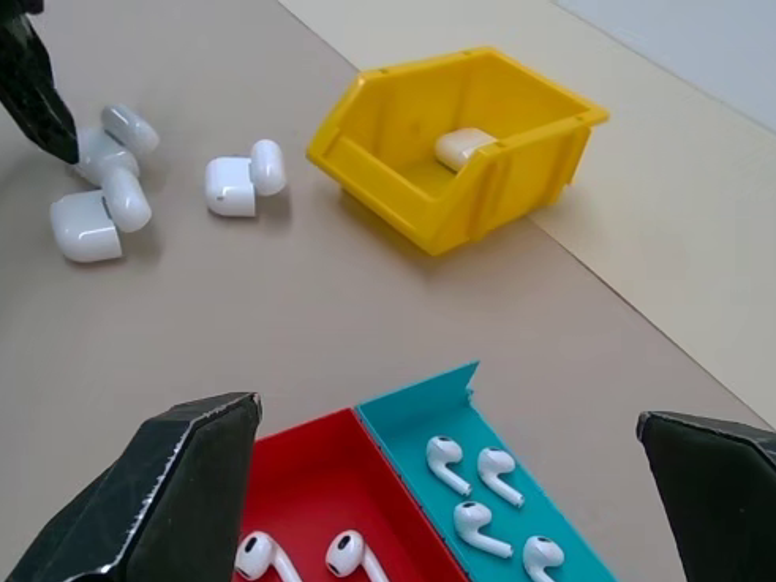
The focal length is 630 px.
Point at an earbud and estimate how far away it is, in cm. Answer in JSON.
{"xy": [471, 514], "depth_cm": 26.3}
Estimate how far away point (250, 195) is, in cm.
38.5
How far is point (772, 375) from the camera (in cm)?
37.9
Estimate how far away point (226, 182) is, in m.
0.39
